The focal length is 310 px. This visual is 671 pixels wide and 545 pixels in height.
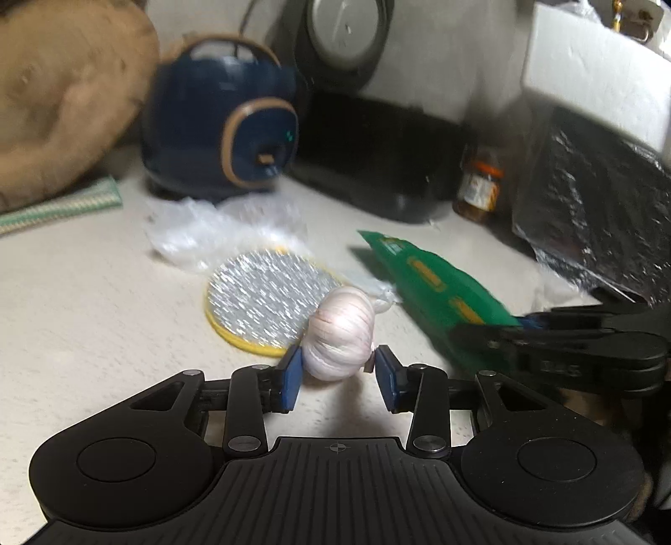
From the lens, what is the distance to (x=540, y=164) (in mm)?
393

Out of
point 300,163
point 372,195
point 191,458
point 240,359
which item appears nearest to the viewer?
point 191,458

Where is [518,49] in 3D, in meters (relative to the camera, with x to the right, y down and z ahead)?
(0.471, -0.586, 0.535)

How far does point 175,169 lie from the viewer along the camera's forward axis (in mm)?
306

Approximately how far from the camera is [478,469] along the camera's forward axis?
50mm

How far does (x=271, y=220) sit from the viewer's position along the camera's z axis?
0.295 metres

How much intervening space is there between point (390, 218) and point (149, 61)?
42.0cm

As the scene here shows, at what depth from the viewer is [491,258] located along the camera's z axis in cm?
41.1

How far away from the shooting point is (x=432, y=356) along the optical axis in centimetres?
21.1

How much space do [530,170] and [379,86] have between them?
1.424 ft

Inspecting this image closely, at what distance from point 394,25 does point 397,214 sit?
54.5cm

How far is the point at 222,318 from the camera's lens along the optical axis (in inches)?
7.49

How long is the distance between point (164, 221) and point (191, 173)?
9.2 cm

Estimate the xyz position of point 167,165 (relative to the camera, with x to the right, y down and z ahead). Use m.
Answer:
(-0.192, -0.128, 0.305)

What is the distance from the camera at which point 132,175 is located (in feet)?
1.330

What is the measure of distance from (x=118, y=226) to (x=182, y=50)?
0.695ft

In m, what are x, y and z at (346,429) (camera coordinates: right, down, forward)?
(0.006, 0.079, 0.149)

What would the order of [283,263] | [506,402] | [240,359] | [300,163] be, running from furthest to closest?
[300,163], [283,263], [240,359], [506,402]

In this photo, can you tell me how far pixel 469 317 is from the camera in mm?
197

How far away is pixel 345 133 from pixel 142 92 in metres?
0.297

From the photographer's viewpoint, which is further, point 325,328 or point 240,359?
point 240,359

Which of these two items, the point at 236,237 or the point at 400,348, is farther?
the point at 236,237

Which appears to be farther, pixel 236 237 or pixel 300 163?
pixel 300 163
